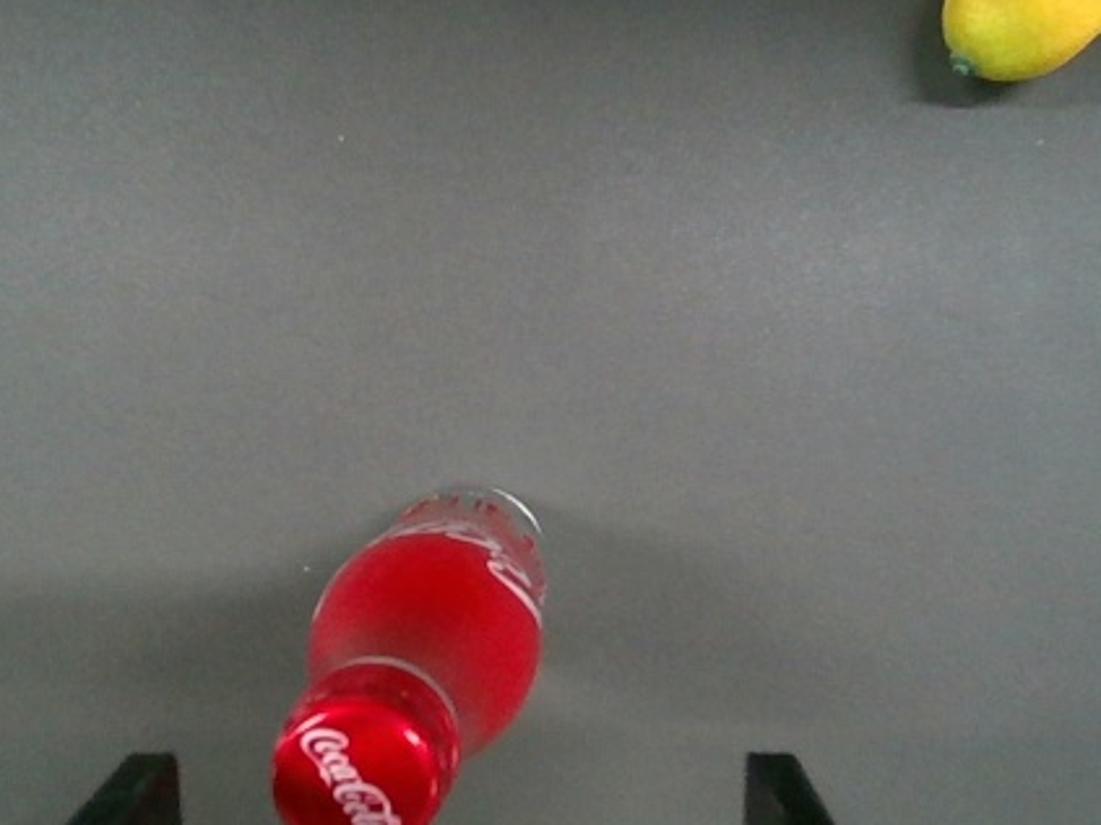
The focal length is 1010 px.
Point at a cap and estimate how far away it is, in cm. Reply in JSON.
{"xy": [365, 756], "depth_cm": 14.3}
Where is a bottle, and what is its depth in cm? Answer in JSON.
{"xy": [430, 618], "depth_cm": 18.8}
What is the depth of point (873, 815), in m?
0.340
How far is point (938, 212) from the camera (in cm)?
33.1
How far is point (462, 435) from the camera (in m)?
0.335
